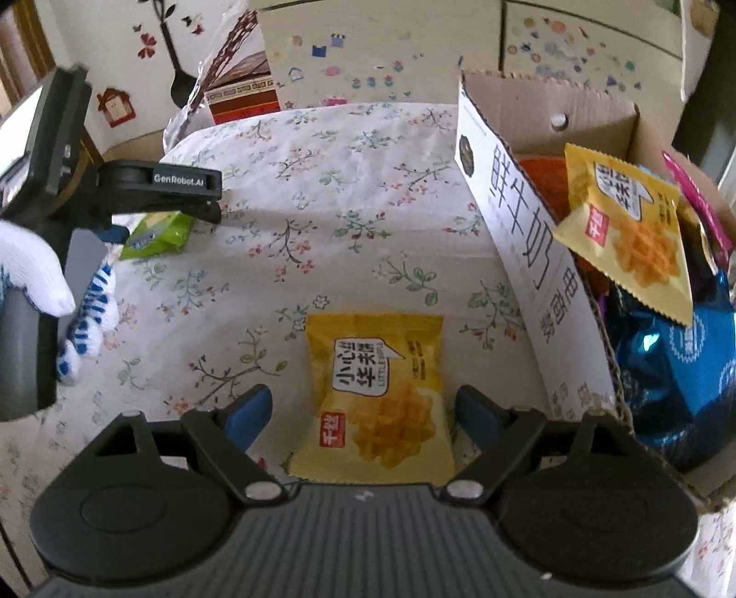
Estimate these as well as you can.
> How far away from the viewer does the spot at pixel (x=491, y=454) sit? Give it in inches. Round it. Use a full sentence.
The camera is separated from the spot at pixel (x=491, y=454) by 3 inches.
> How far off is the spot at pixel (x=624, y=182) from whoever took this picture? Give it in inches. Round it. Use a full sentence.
The spot at pixel (x=624, y=182) has a depth from the camera of 4 inches.
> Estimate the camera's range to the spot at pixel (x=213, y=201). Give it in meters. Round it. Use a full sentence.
Seen from the camera, the spot at pixel (x=213, y=201) lies at a depth of 0.21 meters.
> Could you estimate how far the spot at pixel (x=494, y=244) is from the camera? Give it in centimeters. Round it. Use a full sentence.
The depth of the spot at pixel (x=494, y=244) is 20 centimeters.
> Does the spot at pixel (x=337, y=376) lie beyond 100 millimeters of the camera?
yes
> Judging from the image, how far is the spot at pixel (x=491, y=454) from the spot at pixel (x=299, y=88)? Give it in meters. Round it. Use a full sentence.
The real-world distance between the spot at pixel (x=491, y=454) and the spot at pixel (x=299, y=88) is approximately 0.41 meters.
